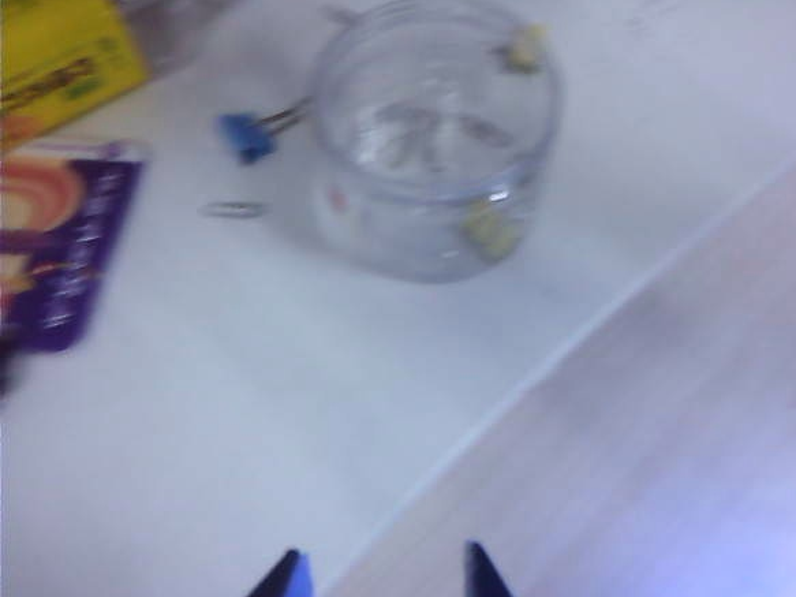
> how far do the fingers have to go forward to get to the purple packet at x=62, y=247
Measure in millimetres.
191 millimeters
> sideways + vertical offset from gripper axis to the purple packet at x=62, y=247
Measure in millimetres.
Left: 164 millimeters; down: 28 millimeters
